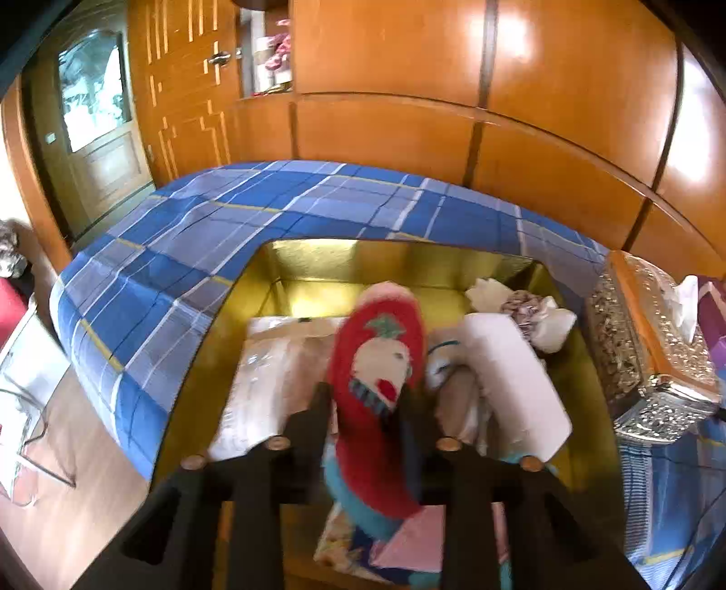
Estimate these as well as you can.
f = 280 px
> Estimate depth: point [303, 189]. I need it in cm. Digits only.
43.1
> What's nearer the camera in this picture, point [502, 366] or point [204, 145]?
point [502, 366]
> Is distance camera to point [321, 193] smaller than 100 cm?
yes
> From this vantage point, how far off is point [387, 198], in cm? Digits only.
39.8
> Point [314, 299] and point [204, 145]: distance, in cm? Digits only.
129.6
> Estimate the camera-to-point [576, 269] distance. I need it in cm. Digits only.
30.6
